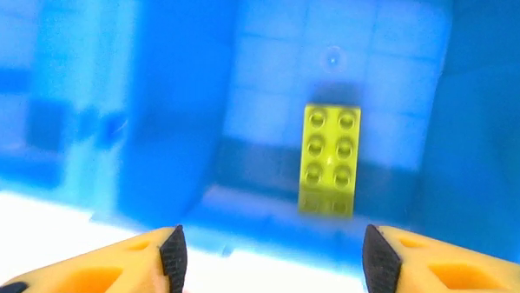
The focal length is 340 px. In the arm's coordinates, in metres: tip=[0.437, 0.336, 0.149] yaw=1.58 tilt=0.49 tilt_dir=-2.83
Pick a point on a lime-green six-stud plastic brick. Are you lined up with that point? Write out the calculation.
Lime-green six-stud plastic brick: at (329, 158)
Where the gripper would land: (302, 176)
Offset right in the image ~ 0.015 m
Offset up in the image ~ 0.011 m
Image right, in the arm's axes = (cos(yaw), sin(yaw)) = (cos(1.58), sin(1.58)) = (-0.009, 1.000)
Image up, in the arm's axes = (-sin(yaw), cos(yaw)) = (-1.000, -0.009)
Move = offset right * image right + offset up * image up = 0.015 * (-0.009, 1.000) + 0.011 * (-1.000, -0.009) = (-0.011, 0.015) m
Target = tip + move = (0.437, 0.336) + (-0.011, 0.015) = (0.426, 0.351) m
Length of the move = sqrt((-0.011)**2 + 0.015**2) = 0.019 m
Lined up (within 0.02 m)? 0.019 < 0.02, so yes
